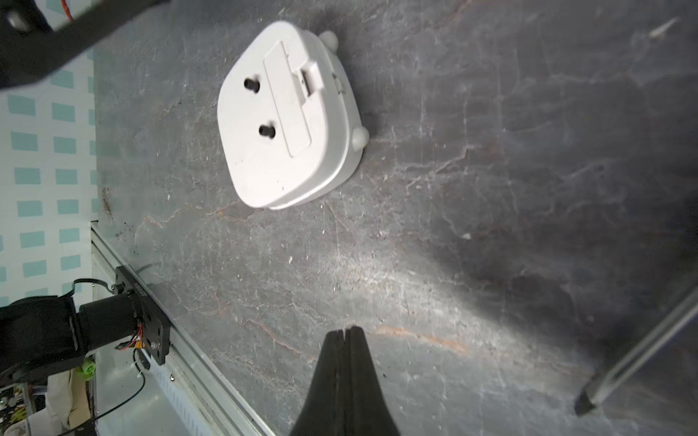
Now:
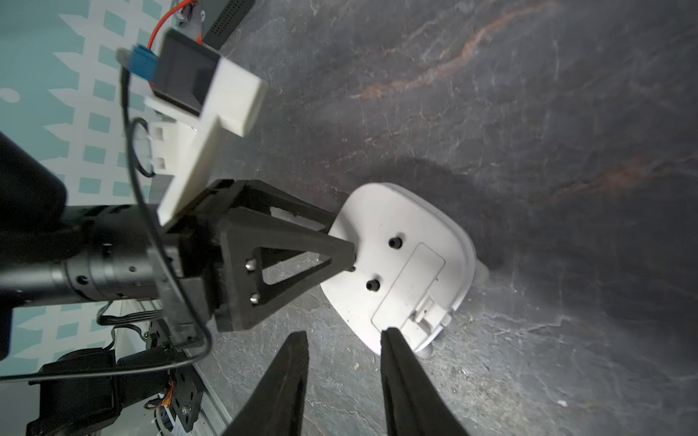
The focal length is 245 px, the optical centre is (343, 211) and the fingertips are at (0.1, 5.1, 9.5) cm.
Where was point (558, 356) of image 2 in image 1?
[463, 189]
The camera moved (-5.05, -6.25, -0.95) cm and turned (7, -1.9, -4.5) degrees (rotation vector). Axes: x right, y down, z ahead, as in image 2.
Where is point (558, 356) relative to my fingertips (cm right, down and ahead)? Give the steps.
Match in image 1: (463, 189)
Lens distortion: small, but non-square pixels can throw off triangulation
Estimated depth ≈ 13.0 cm
Right of the camera ≈ 11.5 cm
Down from the camera ≈ 7.2 cm
Offset = (right, down, depth) - fingertips = (11.5, 7.2, 13.0) - (0.1, 5.1, 9.5) = (11.4, 2.1, 3.5) cm
Between the fingers? no
